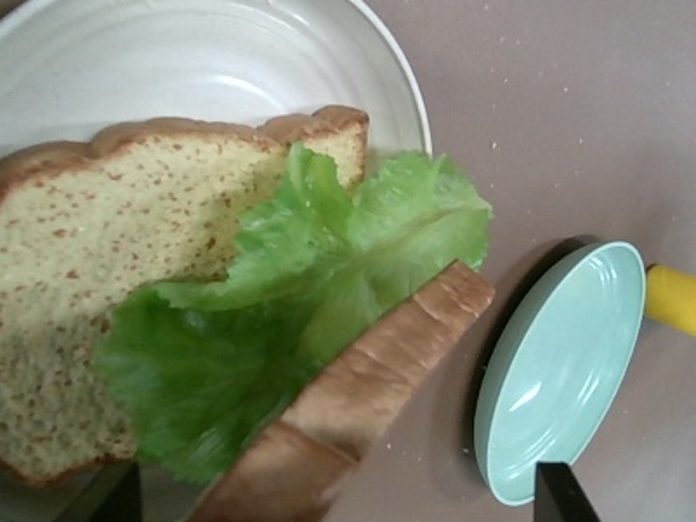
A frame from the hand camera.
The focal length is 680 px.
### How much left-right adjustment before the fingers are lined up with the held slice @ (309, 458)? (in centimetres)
left: 0.5

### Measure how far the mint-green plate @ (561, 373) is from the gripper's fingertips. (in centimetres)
38.6

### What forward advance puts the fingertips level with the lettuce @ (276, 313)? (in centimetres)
5.9

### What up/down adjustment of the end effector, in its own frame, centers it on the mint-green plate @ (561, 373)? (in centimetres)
down: 8.5

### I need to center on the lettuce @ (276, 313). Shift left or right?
left

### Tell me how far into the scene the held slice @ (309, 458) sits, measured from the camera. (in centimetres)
14.6

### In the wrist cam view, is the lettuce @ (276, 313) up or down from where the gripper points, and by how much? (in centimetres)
up: 2.8

